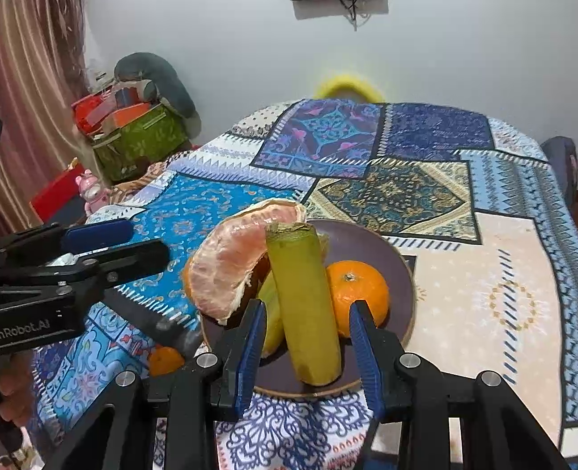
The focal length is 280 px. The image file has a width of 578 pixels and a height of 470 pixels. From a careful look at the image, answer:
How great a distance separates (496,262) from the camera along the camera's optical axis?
0.22 m

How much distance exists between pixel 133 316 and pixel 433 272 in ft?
1.08

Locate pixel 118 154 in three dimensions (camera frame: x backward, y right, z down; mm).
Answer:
(-1287, -955, -450)

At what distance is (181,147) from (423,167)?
5.205ft

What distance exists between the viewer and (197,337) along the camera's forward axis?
0.794 feet

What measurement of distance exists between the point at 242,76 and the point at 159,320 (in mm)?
1354

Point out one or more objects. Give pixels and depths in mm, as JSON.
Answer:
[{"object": "stalk", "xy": [307, 303], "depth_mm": 169}, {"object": "cloth", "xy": [506, 285], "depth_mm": 202}, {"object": "pomelo wedge", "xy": [229, 267], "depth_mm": 194}]

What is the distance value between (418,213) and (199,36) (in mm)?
1467

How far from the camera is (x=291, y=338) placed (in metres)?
0.18

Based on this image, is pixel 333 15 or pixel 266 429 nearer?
pixel 266 429

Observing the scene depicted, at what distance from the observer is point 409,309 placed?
20.4 centimetres

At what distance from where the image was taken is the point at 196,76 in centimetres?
132.0

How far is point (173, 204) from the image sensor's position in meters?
0.40

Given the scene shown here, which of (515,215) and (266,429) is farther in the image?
(515,215)

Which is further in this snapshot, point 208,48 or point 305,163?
point 208,48

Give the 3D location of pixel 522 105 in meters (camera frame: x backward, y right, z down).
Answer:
(-0.819, 1.053, -0.608)

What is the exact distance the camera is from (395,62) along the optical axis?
38.30 inches

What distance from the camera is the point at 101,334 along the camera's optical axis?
0.26 meters
